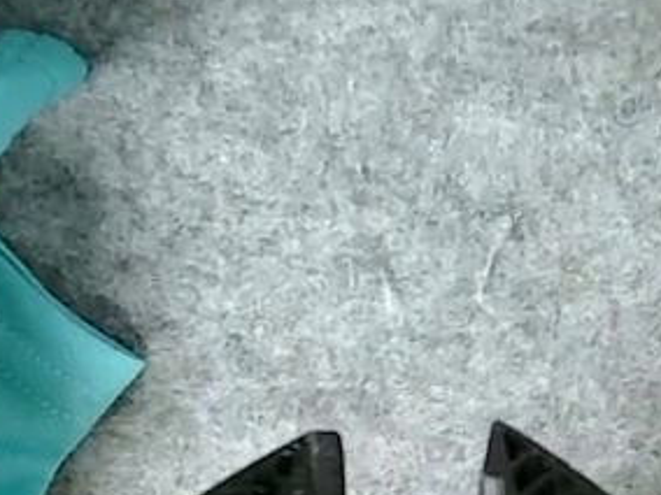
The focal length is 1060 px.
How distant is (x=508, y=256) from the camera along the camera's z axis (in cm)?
20.5

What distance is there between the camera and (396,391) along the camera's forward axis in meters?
0.21

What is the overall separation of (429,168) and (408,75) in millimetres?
18

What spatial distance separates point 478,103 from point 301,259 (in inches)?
1.78

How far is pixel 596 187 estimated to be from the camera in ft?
0.66

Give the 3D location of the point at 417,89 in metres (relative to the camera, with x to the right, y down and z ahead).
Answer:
(0.016, -0.029, 0.197)

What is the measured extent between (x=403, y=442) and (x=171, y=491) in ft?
0.17

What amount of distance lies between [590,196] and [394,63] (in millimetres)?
45

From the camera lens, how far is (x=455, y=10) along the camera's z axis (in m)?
0.19

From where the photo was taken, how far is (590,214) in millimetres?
202

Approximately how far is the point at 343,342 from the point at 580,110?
64 millimetres

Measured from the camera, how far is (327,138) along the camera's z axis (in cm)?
20.1

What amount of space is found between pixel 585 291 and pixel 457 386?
3.2 cm

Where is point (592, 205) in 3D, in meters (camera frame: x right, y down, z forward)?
(0.050, -0.008, 0.201)

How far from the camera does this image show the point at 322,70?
19.7 centimetres

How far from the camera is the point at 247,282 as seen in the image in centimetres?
20.9

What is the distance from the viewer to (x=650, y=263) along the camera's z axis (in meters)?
0.20

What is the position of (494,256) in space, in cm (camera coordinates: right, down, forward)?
(3.2, 0.2, 20.5)
